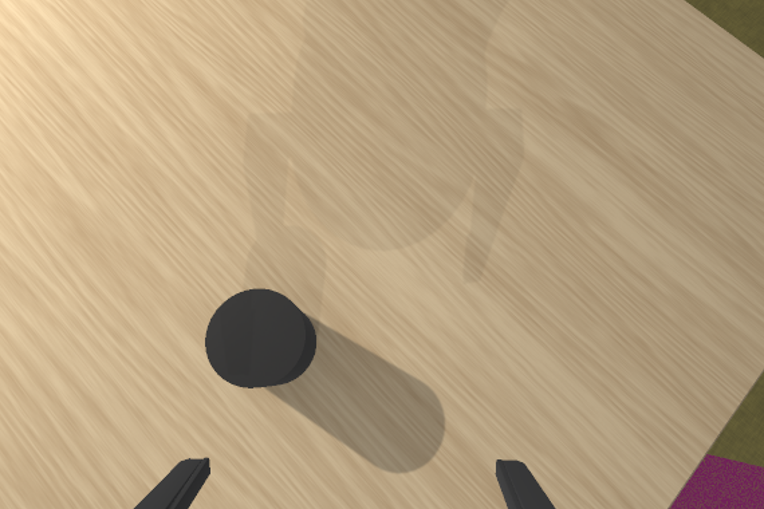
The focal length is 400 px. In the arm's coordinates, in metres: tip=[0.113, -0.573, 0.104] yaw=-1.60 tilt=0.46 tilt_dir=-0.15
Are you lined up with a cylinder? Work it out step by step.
Cylinder: at (259, 339)
Spot straight below the gripper: (357, 433)
Gap right in the image ~ -0.035 m
Gap up in the image ~ 0.036 m
Image right, in the arm's axes = (cos(yaw), sin(yaw)) = (cos(-1.60), sin(-1.60)) = (-0.029, -1.000)
Image up, in the arm's axes = (-sin(yaw), cos(yaw)) = (1.000, -0.029)
Move = gap right * image right + gap up * image up = -0.035 * (-0.029, -1.000) + 0.036 * (1.000, -0.029) = (0.037, 0.034) m
New position = tip + move = (0.113, -0.573) + (0.037, 0.034) = (0.150, -0.539) m
Length of the move = sqrt(0.037**2 + 0.034**2) = 0.050 m
Lined up (within 0.02 m)? 0.050 >= 0.02, so no
